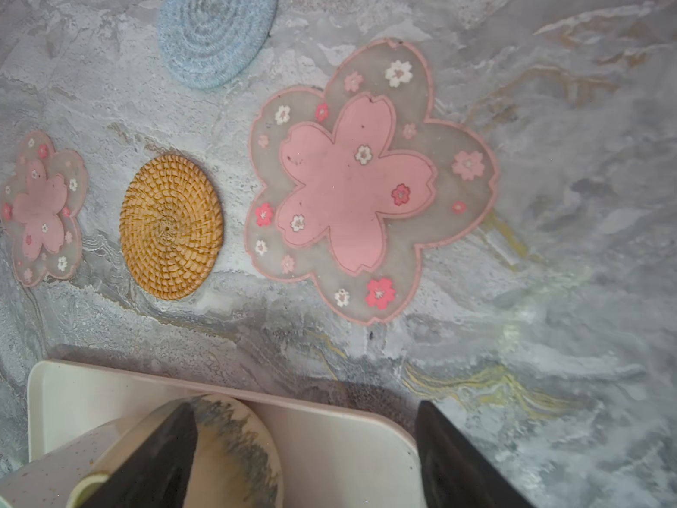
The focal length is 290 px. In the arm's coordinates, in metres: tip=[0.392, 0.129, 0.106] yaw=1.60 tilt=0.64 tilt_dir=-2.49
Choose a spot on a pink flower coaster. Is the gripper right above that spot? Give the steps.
Pink flower coaster: pixel (379, 178)
Where the gripper would land: (359, 345)
Offset right in the image ≈ 0.014 m
Offset up in the image ≈ 0.094 m
Image right, in the arm's axes = (cos(yaw), sin(yaw)) = (cos(1.60), sin(1.60)) = (-0.029, 1.000)
Image up, in the arm's axes = (-sin(yaw), cos(yaw)) = (-1.000, -0.029)
Move = offset right × image right + offset up × image up = 0.014 × (-0.029, 1.000) + 0.094 × (-1.000, -0.029) = (-0.094, 0.011) m
New position = tip + move = (0.392, 0.129) + (-0.094, 0.011) = (0.298, 0.140) m
Distance to move = √((-0.094)² + 0.011²) = 0.095 m
Lined up (within 0.02 m)? 0.095 ≥ 0.02, so no
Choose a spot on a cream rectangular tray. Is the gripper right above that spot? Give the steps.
Cream rectangular tray: pixel (348, 454)
Where the gripper would land: (359, 345)
Offset right in the image ≈ -0.007 m
Offset up in the image ≈ -0.062 m
Image right, in the arm's axes = (cos(yaw), sin(yaw)) = (cos(1.60), sin(1.60)) = (-0.029, 1.000)
Image up, in the arm's axes = (-sin(yaw), cos(yaw)) = (-1.000, -0.029)
Move = offset right × image right + offset up × image up = -0.007 × (-0.029, 1.000) + (-0.062) × (-1.000, -0.029) = (0.062, -0.005) m
New position = tip + move = (0.392, 0.129) + (0.062, -0.005) = (0.454, 0.124) m
Distance to move = √(0.062² + (-0.005)²) = 0.062 m
Lined up (within 0.02 m)? 0.062 ≥ 0.02, so no
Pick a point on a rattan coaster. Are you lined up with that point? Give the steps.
Rattan coaster: pixel (172, 216)
Where the gripper would land: (359, 345)
Offset right in the image ≈ -0.147 m
Offset up in the image ≈ 0.082 m
Image right, in the arm's axes = (cos(yaw), sin(yaw)) = (cos(1.60), sin(1.60)) = (-0.029, 1.000)
Image up, in the arm's axes = (-sin(yaw), cos(yaw)) = (-1.000, -0.029)
Move = offset right × image right + offset up × image up = -0.147 × (-0.029, 1.000) + 0.082 × (-1.000, -0.029) = (-0.078, -0.149) m
New position = tip + move = (0.392, 0.129) + (-0.078, -0.149) = (0.314, -0.020) m
Distance to move = √((-0.078)² + (-0.149)²) = 0.168 m
Lined up (within 0.02 m)? 0.168 ≥ 0.02, so no
